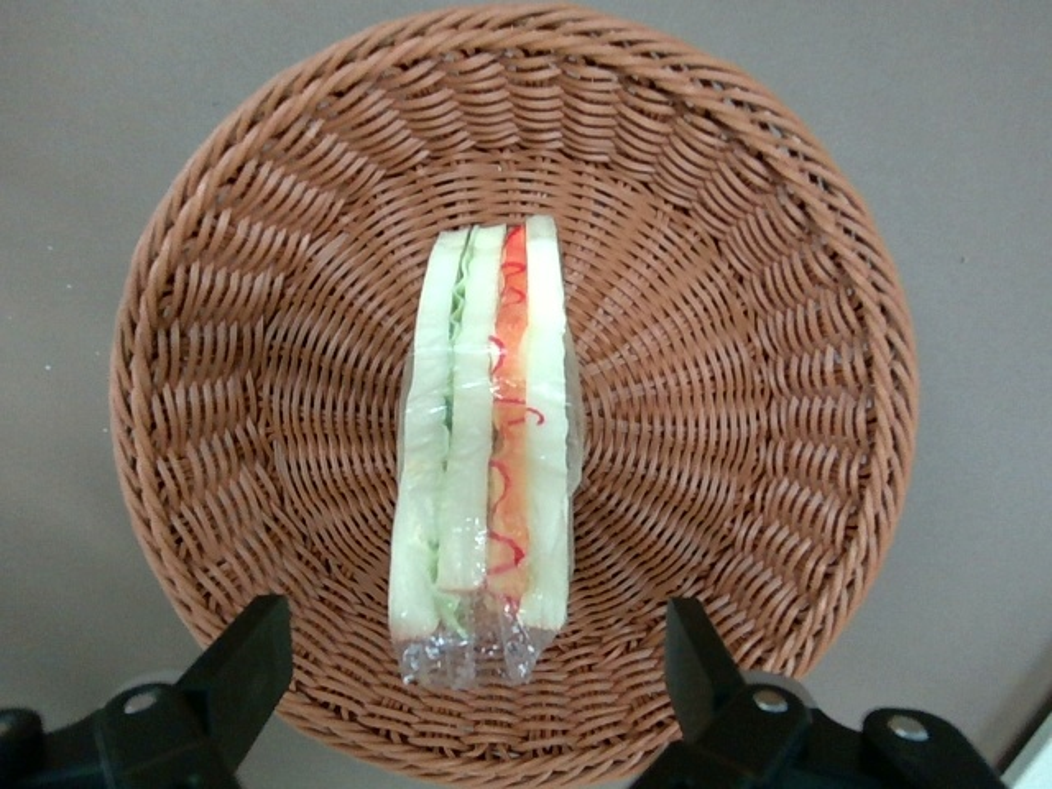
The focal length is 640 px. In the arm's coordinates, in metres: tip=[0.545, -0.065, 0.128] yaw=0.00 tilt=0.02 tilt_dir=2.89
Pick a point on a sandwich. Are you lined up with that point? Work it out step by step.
Sandwich: at (484, 454)
Going straight down, the gripper lands at: (483, 604)
Offset right in the picture ≈ -0.001 m
Offset up in the picture ≈ 0.035 m
Picture right, in the arm's axes = (cos(yaw), sin(yaw)) = (cos(0.00), sin(0.00)) = (1.000, 0.000)
Picture up, in the arm's axes = (-sin(yaw), cos(yaw)) = (0.000, 1.000)
Move = offset right × picture right + offset up × picture up = -0.001 × (1.000, 0.000) + 0.035 × (0.000, 1.000) = (-0.001, 0.035) m
Goal = tip + move = (0.545, -0.065) + (-0.001, 0.035) = (0.544, -0.030) m
Length of the move = √((-0.001)² + 0.035²) = 0.035 m
Lined up (within 0.02 m)? 0.035 ≥ 0.02, so no
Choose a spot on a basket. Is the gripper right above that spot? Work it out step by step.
Basket: at (791, 395)
Going straight down, the gripper lands at: (483, 604)
Offset right in the picture ≈ 0.118 m
Offset up in the picture ≈ 0.038 m
Picture right, in the arm's axes = (cos(yaw), sin(yaw)) = (cos(0.00), sin(0.00)) = (1.000, 0.000)
Picture up, in the arm's axes = (-sin(yaw), cos(yaw)) = (0.000, 1.000)
Move = offset right × picture right + offset up × picture up = 0.118 × (1.000, 0.000) + 0.038 × (0.000, 1.000) = (0.118, 0.038) m
Goal = tip + move = (0.545, -0.065) + (0.118, 0.038) = (0.663, -0.027) m
Length of the move = √(0.118² + 0.038²) = 0.124 m
Lined up (within 0.02 m)? 0.124 ≥ 0.02, so no
